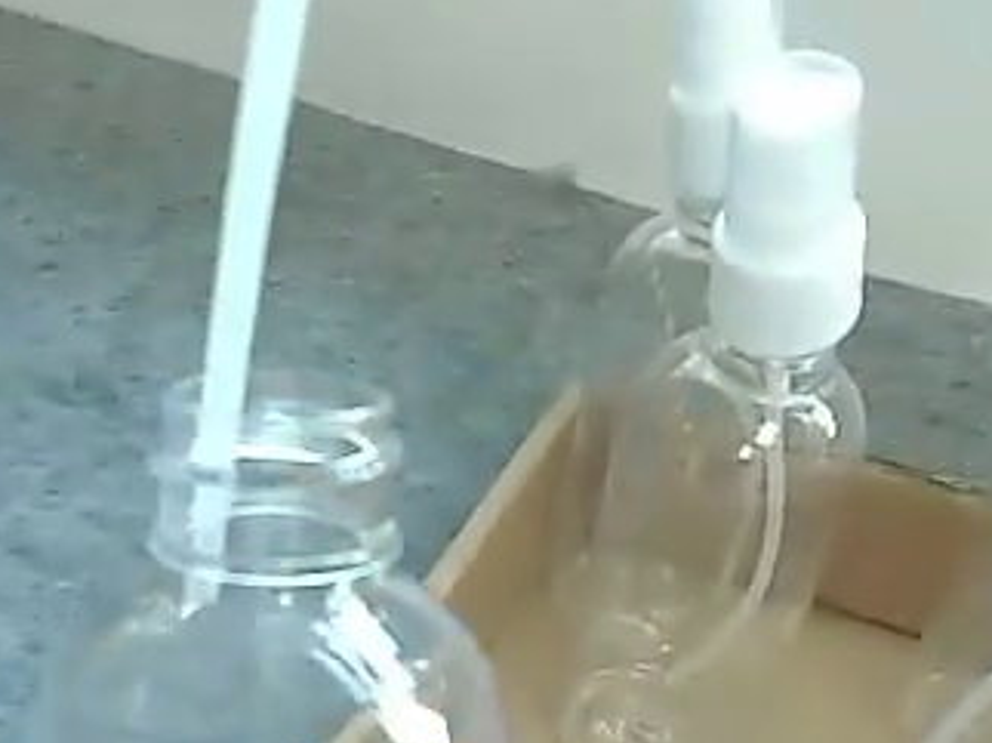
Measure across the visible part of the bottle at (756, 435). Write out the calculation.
True span ≈ 3.9 cm
Edge pixels: (634, 391), (851, 469)
Apparent span = √((851 - 634)² + (469 - 391)²) = 231 px
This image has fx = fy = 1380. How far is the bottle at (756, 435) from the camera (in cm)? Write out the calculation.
Distance from the camera = focal length · true span / apparent span = 1380 · 3.9 / 231 = 23.3 cm
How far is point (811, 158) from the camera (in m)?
0.19
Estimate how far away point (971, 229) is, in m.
0.42
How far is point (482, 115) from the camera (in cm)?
49.7
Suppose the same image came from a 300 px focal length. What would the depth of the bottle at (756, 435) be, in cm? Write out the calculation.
Distance from the camera = focal length · true span / apparent span = 300 · 3.9 / 231 = 5.1 cm
